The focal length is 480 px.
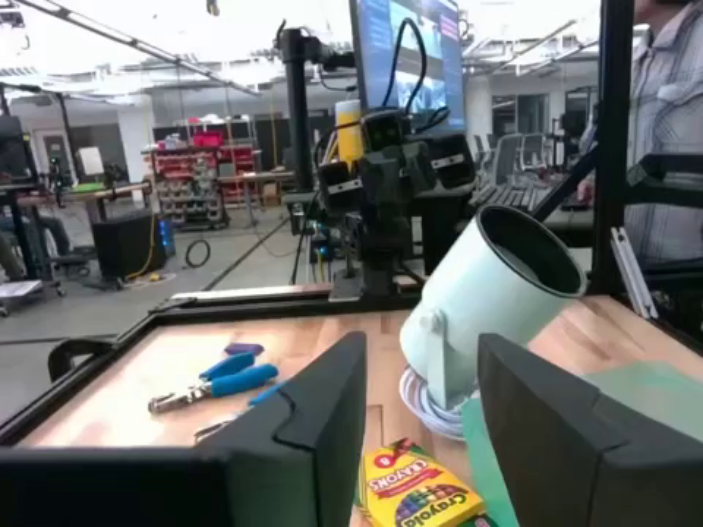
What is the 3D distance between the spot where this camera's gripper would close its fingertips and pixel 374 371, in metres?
0.448

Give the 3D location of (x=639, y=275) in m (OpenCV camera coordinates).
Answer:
(0.410, 0.018, 0.648)

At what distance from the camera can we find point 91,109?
4574mm

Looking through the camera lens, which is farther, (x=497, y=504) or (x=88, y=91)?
(x=88, y=91)

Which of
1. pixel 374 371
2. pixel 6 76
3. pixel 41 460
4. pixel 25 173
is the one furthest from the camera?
pixel 6 76

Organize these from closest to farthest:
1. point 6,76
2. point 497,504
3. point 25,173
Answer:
point 497,504
point 25,173
point 6,76

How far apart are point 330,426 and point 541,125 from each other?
15.702 ft

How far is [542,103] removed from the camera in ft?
13.981

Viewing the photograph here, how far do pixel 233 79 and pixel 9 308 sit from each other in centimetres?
265.7

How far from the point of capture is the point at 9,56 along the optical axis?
441.6 cm

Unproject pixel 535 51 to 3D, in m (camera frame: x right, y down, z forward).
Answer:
(1.640, -1.888, 4.133)

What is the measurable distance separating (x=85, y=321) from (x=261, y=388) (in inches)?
112.32

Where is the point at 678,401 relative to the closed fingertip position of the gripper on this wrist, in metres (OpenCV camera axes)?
(0.240, 0.088, 0.244)

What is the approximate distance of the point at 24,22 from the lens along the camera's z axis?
432.1 centimetres

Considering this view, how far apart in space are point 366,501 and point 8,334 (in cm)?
324.3

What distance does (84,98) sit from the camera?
14.928 ft

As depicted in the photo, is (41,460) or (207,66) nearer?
(41,460)

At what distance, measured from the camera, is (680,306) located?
69.4cm

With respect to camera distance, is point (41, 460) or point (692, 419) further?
point (692, 419)

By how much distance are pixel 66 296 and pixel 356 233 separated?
345.2cm

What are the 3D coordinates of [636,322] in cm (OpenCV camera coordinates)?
(37.4, 7.8, 59.8)

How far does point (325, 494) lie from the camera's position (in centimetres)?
6.6

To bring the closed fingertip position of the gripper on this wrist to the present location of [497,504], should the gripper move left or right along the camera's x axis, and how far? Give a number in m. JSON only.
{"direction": "right", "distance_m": 0.082}

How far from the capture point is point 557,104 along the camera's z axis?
426.1cm

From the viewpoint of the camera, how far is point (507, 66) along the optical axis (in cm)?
418.3

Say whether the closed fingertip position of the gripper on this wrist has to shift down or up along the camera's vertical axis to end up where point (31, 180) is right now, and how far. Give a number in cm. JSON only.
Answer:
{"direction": "up", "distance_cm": 64.0}

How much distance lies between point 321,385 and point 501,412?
0.036 m
